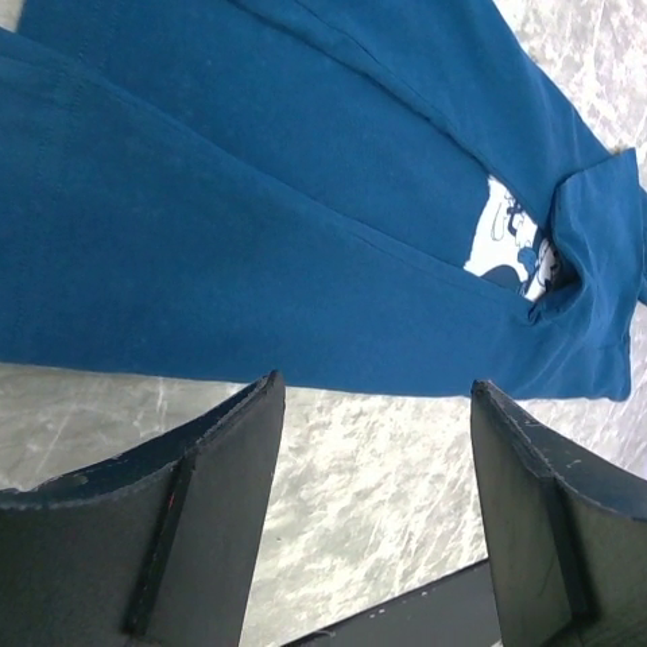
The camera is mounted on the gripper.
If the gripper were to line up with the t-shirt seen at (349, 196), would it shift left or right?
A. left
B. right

A

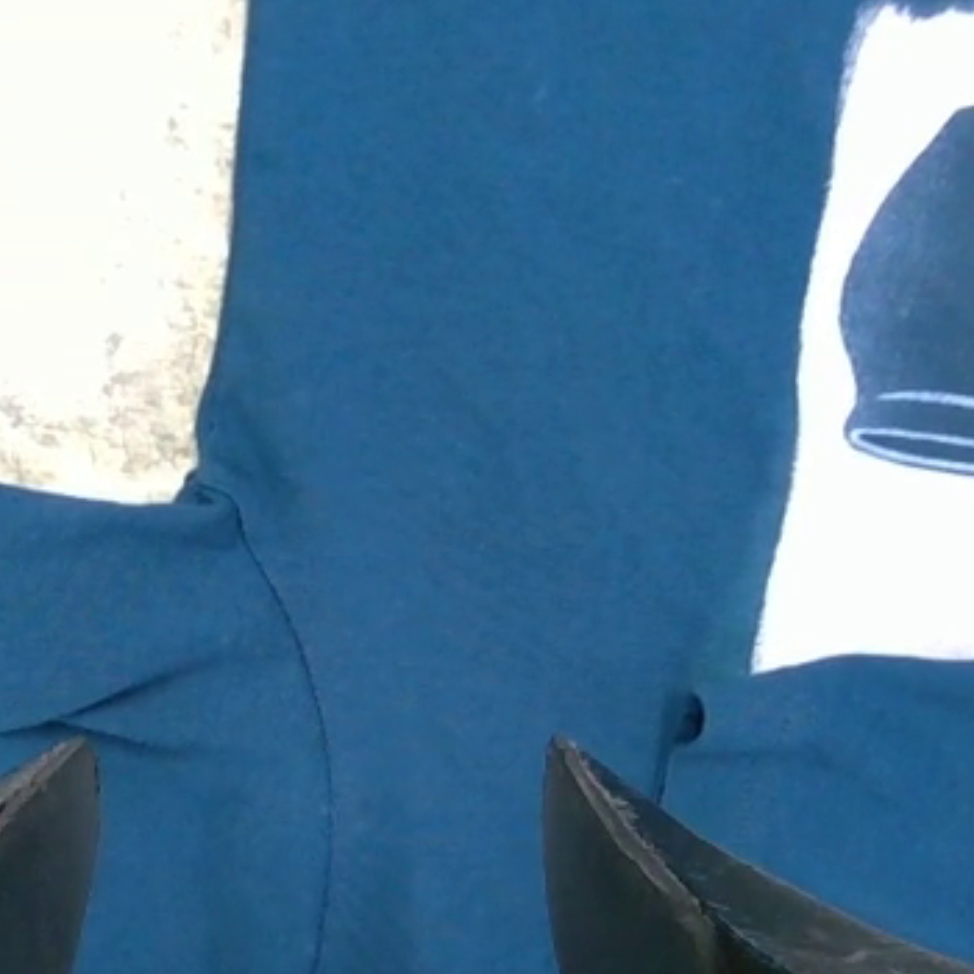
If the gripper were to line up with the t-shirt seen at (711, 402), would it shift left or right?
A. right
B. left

A

